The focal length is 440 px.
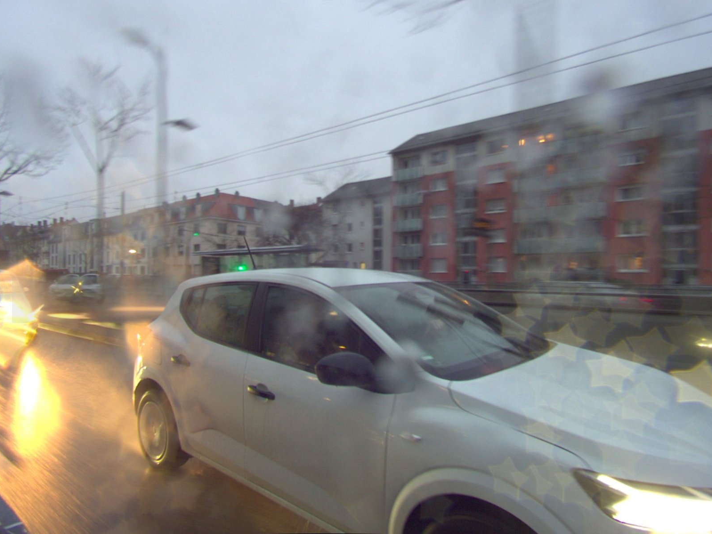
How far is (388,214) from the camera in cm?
5447

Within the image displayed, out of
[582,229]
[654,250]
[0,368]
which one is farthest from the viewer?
[582,229]

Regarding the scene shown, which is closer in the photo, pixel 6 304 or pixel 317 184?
pixel 6 304

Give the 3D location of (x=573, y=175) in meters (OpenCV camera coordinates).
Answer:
(17.52, -7.15, 36.91)

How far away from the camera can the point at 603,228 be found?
1404 inches

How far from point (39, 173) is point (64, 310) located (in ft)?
38.8

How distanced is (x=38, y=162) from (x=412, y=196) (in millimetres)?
32967

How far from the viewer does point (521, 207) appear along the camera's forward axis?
132ft

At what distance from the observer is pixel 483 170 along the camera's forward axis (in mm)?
41654

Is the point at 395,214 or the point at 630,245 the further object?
the point at 395,214

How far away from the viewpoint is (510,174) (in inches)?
1578

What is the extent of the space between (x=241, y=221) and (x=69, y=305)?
188 ft

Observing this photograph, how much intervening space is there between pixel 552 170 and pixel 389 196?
20.5 metres

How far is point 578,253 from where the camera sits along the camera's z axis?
37.6 metres

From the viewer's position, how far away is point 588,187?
3720 centimetres

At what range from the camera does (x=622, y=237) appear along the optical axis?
115ft

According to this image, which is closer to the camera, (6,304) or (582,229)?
(6,304)

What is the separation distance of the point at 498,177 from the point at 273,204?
47.1 metres

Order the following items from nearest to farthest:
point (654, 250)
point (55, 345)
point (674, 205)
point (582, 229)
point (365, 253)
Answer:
point (55, 345)
point (674, 205)
point (654, 250)
point (582, 229)
point (365, 253)

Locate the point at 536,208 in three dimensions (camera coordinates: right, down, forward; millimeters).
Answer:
(15150, -4819, 38391)

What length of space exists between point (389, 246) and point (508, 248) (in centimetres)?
1704

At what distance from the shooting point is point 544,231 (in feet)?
129

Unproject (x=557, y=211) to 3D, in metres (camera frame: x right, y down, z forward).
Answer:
(16.58, -4.45, 37.72)
